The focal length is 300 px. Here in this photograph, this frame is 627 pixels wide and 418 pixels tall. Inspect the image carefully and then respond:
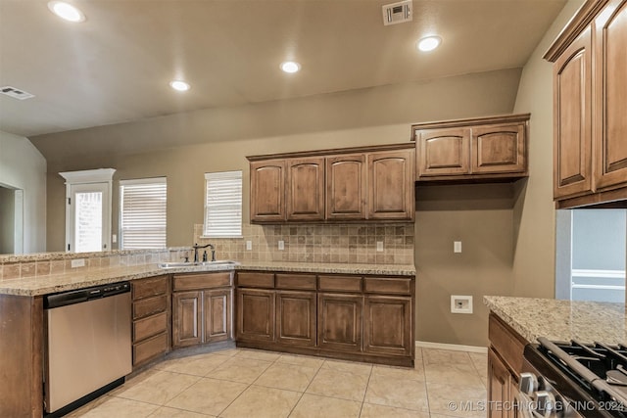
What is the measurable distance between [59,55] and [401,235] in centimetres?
387

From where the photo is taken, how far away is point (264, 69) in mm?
2982

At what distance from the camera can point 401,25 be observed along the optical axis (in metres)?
2.32

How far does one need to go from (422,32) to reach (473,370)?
3062 millimetres

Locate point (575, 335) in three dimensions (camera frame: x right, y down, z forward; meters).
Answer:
(1.06, 0.51, 1.21)

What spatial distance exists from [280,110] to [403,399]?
128 inches

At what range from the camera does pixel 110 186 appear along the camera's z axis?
4898 millimetres

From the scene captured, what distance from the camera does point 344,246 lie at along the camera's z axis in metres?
3.71

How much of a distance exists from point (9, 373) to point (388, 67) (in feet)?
12.7

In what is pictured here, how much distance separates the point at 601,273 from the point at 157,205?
5.58 meters

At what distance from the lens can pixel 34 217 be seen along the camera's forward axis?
5.25 meters

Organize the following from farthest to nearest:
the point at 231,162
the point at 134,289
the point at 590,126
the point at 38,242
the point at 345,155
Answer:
the point at 38,242 → the point at 231,162 → the point at 345,155 → the point at 134,289 → the point at 590,126

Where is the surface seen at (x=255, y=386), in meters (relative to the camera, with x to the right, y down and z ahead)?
(-0.50, 1.53, 2.57)

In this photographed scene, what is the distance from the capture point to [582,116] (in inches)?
54.2

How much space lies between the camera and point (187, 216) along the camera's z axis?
4414 millimetres

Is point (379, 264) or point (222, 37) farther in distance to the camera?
point (379, 264)

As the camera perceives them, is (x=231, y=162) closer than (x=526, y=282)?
No

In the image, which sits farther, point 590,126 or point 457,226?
point 457,226

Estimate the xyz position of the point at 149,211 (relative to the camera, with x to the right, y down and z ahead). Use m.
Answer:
(-2.57, 0.05, 4.68)

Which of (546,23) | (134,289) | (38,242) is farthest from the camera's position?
(38,242)

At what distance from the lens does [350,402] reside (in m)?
2.32

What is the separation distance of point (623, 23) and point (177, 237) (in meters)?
4.73

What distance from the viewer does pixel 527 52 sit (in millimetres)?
2648
